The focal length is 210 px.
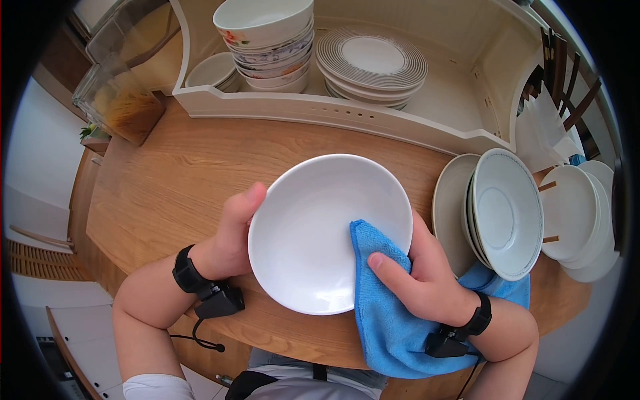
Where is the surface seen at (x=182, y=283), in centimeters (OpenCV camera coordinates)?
(-15.2, 8.9, 18.2)

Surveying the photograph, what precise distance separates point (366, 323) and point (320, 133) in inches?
9.98

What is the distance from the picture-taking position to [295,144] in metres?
0.28

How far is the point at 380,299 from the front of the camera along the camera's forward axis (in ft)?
0.58

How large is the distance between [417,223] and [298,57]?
23.4cm

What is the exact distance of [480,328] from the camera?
0.15m

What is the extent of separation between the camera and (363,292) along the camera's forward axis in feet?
0.60

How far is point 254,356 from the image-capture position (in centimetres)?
42.5

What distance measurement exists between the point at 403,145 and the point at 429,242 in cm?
16.4

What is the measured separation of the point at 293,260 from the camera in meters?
0.17

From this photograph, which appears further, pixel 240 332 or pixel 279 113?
pixel 279 113

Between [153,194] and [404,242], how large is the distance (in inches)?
15.47

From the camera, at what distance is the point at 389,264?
0.18m

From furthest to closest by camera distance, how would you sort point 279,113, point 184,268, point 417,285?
point 279,113 → point 184,268 → point 417,285

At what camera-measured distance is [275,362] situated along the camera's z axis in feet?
1.27

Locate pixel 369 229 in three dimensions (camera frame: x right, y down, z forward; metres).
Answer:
(0.049, 0.023, 0.188)

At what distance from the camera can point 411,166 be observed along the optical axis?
0.27m

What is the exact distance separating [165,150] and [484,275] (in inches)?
21.85

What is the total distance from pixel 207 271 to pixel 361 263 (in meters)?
0.16

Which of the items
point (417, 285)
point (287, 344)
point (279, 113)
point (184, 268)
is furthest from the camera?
point (279, 113)

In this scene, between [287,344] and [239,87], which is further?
[239,87]

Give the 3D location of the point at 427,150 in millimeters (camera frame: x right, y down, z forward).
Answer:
(172, -85, 277)

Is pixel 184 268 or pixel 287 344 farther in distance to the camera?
pixel 287 344
